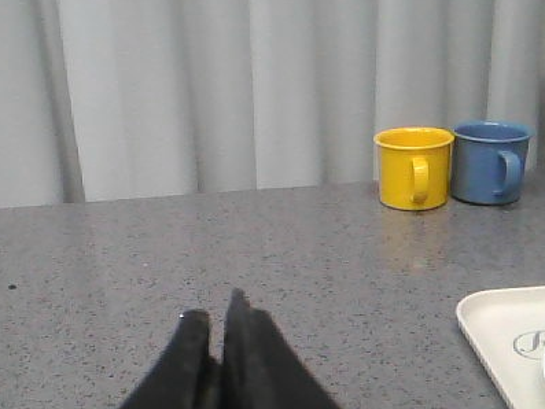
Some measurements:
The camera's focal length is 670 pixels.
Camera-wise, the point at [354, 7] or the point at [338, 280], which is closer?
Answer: The point at [338, 280].
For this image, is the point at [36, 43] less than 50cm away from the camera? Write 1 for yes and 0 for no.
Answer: 0
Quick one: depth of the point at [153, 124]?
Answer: 73.9cm.
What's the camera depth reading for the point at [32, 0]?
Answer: 69.9cm.
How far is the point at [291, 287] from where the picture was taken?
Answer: 54.4cm.
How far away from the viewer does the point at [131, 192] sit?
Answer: 76.8cm.
